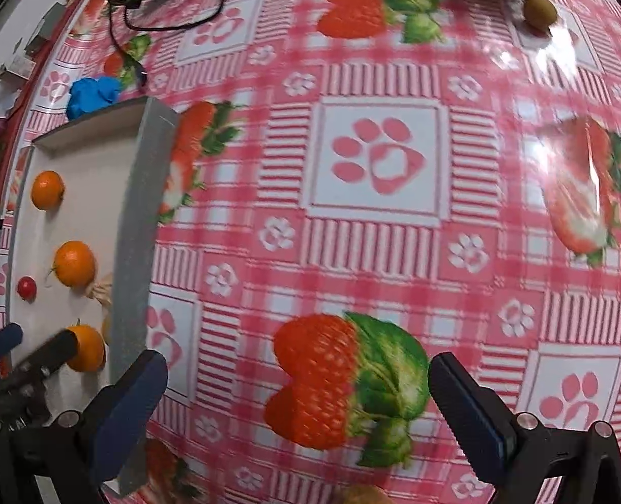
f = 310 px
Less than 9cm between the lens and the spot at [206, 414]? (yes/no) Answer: no
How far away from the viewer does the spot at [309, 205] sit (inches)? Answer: Estimated at 6.4in.
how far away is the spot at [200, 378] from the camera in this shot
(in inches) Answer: Maybe 6.7in.
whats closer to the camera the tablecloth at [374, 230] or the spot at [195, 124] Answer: Looks like the tablecloth at [374, 230].
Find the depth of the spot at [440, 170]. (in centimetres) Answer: It's about 14.5cm away.
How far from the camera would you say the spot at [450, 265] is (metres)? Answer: That's 0.140m.
